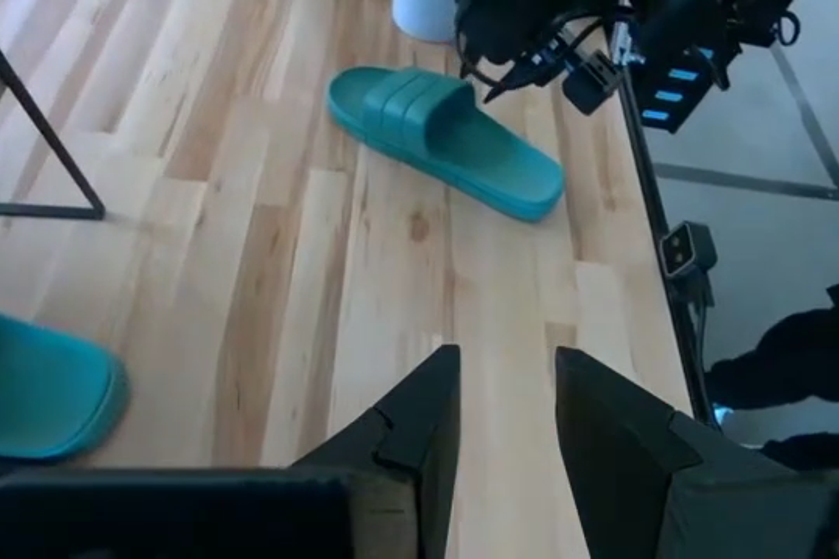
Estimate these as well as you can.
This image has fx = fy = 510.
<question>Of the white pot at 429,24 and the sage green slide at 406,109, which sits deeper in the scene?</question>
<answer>Looks like the white pot.</answer>
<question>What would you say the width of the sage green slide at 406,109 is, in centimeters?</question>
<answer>Something like 10.1 cm.</answer>
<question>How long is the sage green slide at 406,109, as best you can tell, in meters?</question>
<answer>Roughly 0.263 m at its longest.</answer>
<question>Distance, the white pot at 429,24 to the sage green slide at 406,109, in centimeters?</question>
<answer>Just about 19.2 cm.</answer>
